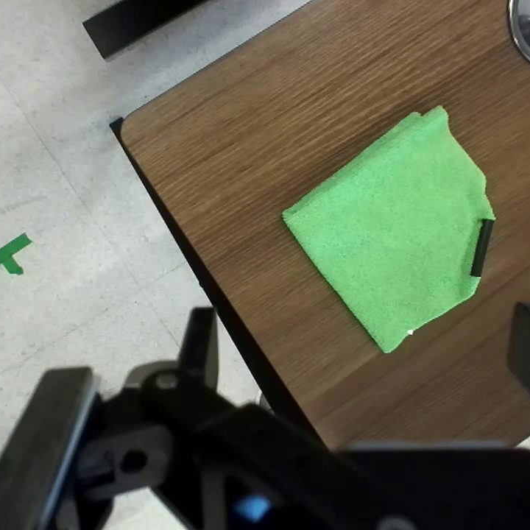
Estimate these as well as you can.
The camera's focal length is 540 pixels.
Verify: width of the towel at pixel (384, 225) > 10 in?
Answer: No
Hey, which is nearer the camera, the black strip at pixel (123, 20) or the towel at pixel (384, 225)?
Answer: That would be the towel.
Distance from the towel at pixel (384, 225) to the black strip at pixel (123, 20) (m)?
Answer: They're about 0.807 m apart.
